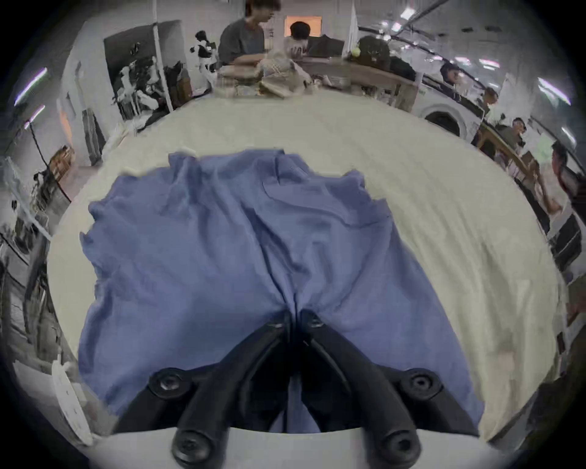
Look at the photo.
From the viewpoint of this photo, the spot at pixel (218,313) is 0.115 meters away.
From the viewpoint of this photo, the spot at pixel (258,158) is 0.191 meters away.
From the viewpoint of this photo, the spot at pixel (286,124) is 0.305 meters away.
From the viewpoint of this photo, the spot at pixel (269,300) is 0.119 meters away.
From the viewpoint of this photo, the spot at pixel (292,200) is 0.163 meters away.
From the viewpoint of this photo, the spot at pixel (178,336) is 0.102 meters away.
